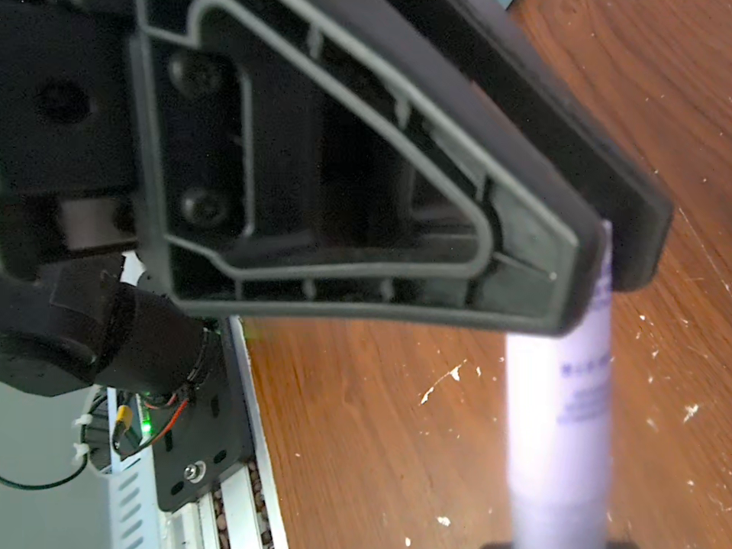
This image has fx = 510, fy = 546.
Q1. How much distance separates the camera from the point at [685, 479]? Answer in cm. A rough figure will do.
A1. Around 22 cm

Q2. Estimate the distance that separates the point at [68, 189] and the point at [593, 389]. Answer in cm. A rough figure will do.
A2. Around 10 cm

Q3. Find the distance between the point at [536, 531] and the camera. Answer in cm. A rough figure will do.
A3. Around 8 cm

Q4. Find the depth of the point at [593, 389]. Answer in cm. A rough figure will do.
A4. Around 8 cm

